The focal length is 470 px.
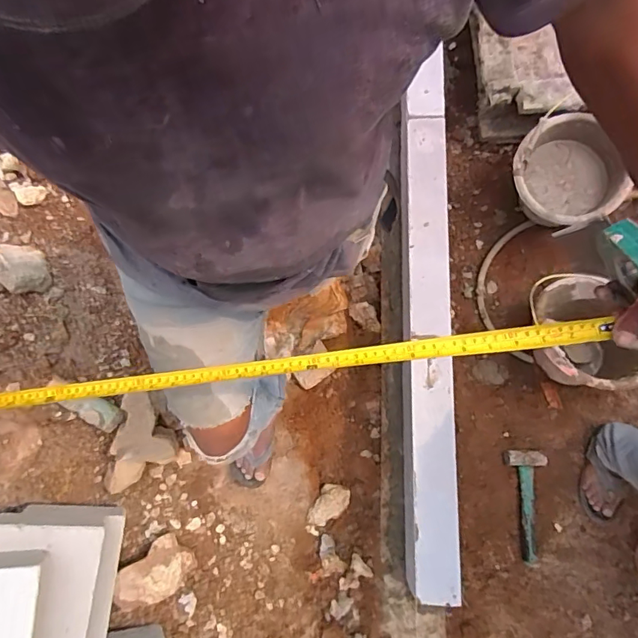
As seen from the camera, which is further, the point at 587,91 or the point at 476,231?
the point at 476,231

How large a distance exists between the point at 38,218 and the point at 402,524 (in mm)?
1210

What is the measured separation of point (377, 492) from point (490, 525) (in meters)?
0.322

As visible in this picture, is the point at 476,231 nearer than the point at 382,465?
No

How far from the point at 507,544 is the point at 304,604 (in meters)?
0.572

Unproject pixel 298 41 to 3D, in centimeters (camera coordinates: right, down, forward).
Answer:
(-0.9, -12.0, 20.3)

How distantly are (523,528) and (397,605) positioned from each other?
39.9cm

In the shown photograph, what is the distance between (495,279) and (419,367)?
1.500ft

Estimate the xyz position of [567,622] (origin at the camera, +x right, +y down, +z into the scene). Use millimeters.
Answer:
(657, 803, 1244)

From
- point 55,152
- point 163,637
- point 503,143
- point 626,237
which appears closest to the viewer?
point 55,152

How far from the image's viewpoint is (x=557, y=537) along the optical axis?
1278 mm

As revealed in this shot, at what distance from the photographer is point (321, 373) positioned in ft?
4.163

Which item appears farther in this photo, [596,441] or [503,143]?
[503,143]

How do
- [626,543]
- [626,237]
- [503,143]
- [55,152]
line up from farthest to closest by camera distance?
[503,143] > [626,543] > [626,237] > [55,152]

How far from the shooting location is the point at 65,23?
0.176m

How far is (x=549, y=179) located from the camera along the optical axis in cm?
135.8

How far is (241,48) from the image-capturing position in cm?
19.9

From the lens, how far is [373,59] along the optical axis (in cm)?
23.1

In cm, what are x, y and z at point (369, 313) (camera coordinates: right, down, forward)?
(15.3, -1.6, 143.7)

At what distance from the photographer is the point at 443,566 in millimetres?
1081

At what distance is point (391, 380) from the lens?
1.352 metres

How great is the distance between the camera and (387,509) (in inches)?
51.74

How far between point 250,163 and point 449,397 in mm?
1004
